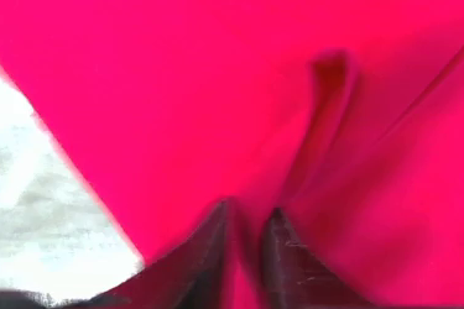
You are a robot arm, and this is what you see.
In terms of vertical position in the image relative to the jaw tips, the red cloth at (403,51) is further up.
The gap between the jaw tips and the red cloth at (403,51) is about 9.3 centimetres.
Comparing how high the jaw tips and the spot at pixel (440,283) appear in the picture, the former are higher.
